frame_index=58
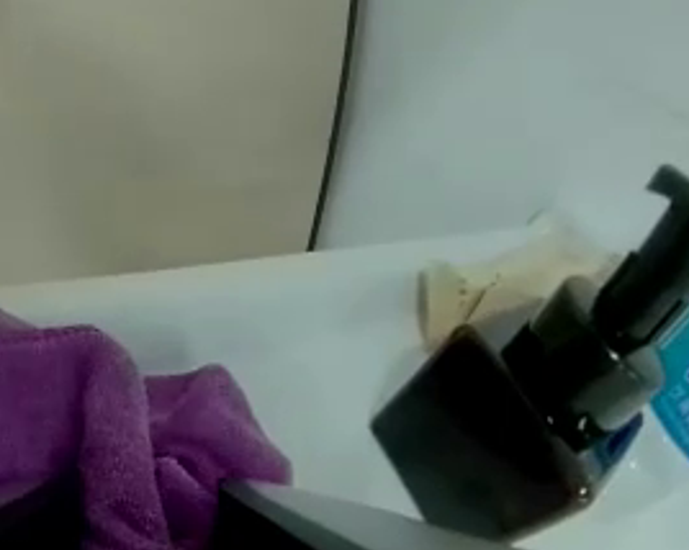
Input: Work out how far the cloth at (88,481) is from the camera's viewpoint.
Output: 7.5 centimeters
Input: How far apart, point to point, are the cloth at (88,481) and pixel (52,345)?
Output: 3.9 centimeters
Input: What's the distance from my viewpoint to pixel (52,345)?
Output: 8.4 centimeters
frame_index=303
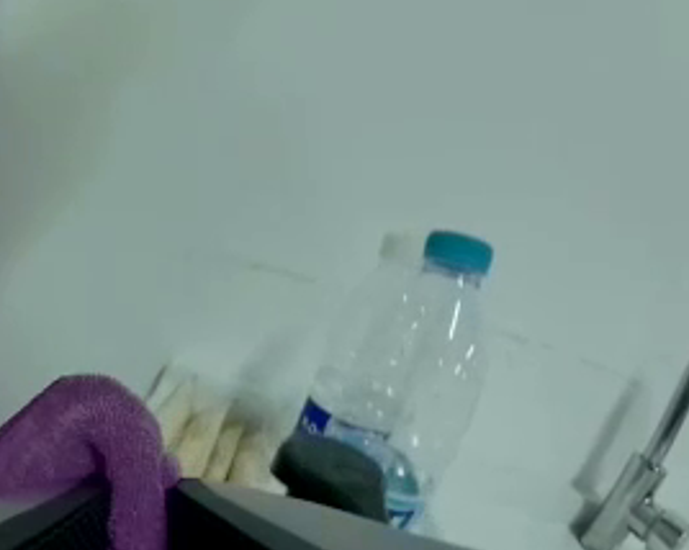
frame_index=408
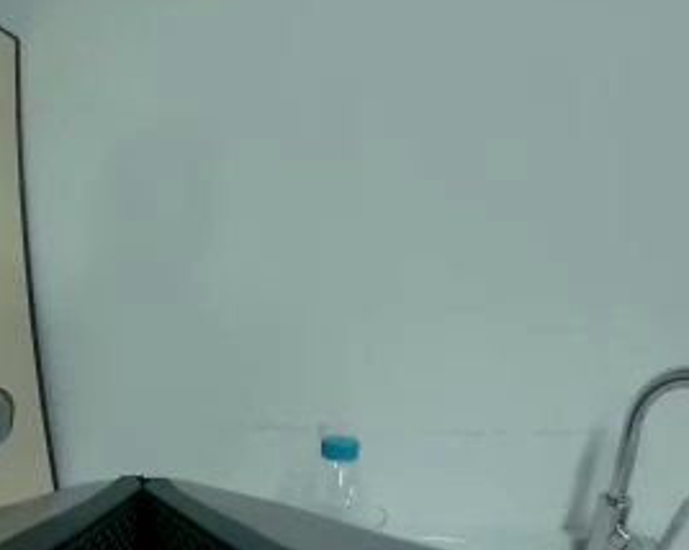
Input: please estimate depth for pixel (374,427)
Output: 51.7 centimeters
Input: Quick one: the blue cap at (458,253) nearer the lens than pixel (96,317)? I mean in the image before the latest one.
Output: yes
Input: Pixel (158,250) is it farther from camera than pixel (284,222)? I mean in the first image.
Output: no
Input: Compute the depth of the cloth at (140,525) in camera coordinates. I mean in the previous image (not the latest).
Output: 8.2 centimeters
